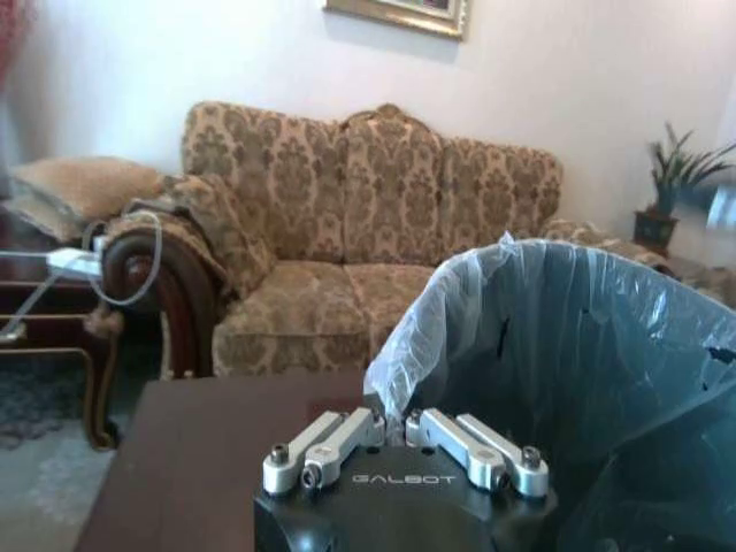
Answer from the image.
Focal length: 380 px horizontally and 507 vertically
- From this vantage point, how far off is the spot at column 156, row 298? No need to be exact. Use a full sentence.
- From the lens, the spot at column 156, row 298 is about 1.2 m away.
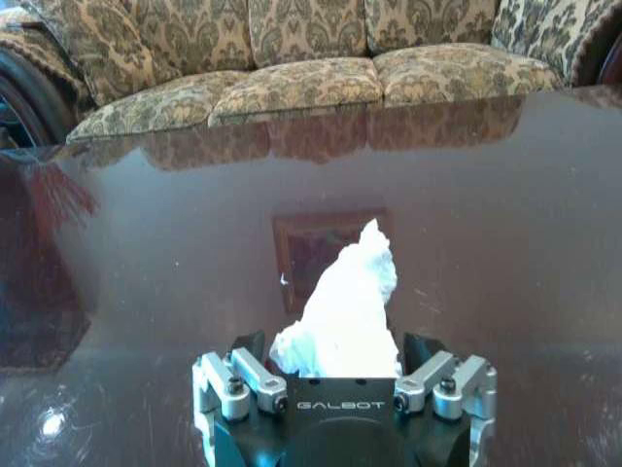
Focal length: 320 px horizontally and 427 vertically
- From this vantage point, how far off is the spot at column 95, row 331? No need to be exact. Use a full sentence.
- From the lens, the spot at column 95, row 331 is about 0.3 m away.
